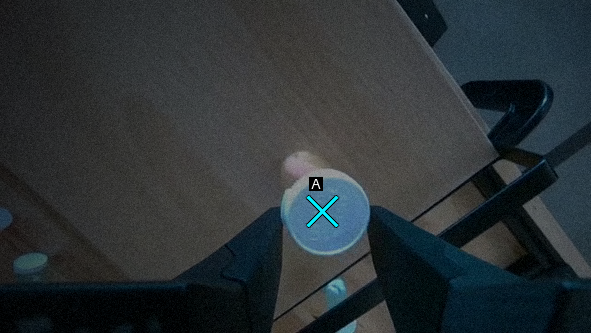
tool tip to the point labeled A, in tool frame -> 0.4cm to the left, 0.9cm up, 1.2cm back
